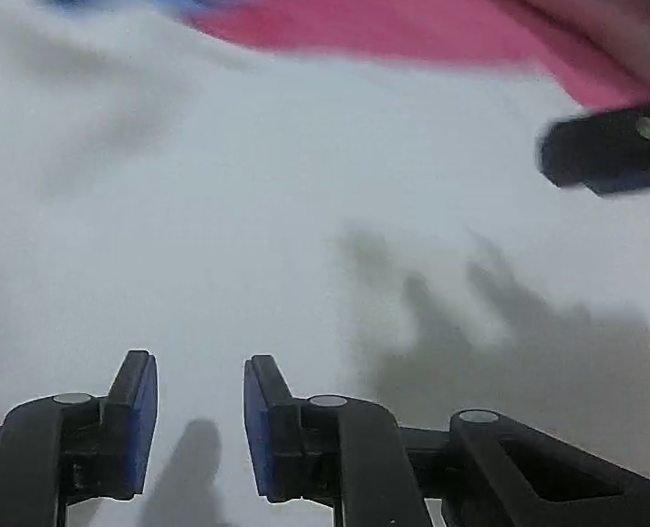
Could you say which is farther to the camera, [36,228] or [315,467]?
[36,228]

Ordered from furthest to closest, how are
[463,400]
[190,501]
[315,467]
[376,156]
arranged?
[376,156], [463,400], [190,501], [315,467]

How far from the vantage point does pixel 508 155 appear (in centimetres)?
30.4

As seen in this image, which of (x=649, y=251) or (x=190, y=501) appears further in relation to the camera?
(x=649, y=251)

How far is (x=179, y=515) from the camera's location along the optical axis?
180mm

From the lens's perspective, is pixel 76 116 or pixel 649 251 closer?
pixel 76 116

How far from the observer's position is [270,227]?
24.6cm

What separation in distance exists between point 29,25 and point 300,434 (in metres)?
0.18

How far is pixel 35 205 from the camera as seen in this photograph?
205 mm

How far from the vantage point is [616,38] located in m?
0.38

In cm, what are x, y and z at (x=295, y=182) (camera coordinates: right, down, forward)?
(-1.1, -3.1, 26.1)

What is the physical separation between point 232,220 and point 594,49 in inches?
11.03

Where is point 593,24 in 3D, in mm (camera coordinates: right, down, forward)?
(174, -144, 380)

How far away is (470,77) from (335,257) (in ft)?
0.46

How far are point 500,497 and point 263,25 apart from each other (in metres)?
0.28

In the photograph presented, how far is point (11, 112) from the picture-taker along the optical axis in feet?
0.68

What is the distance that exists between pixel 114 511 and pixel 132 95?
0.14 m

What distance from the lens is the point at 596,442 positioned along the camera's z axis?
23.2cm

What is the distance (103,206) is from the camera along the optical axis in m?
0.23

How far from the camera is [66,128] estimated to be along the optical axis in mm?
217

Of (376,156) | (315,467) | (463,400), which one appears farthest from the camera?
(376,156)

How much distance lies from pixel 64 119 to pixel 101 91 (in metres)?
0.02

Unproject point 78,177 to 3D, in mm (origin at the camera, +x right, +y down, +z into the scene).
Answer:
(-85, -30, 221)
